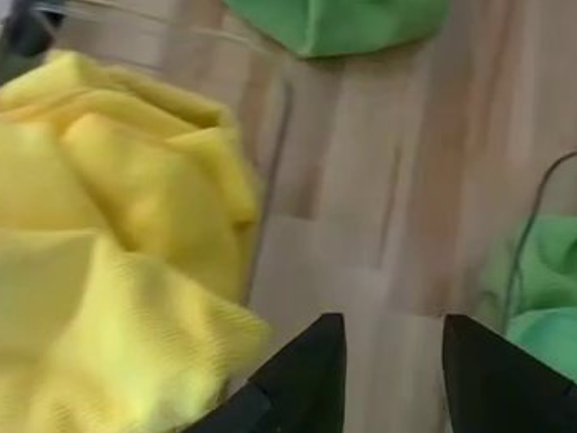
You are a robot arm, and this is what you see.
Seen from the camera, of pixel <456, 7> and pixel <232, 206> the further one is pixel <456, 7>.
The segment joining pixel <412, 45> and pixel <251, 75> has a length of 11.5 cm.
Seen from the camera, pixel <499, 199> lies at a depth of 33.9 cm.
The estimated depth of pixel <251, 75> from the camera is 36.0 cm.
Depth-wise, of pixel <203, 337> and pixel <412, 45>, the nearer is pixel <203, 337>.
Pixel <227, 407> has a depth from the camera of 6.8 cm.
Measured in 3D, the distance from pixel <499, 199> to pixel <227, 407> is 31.0 cm.
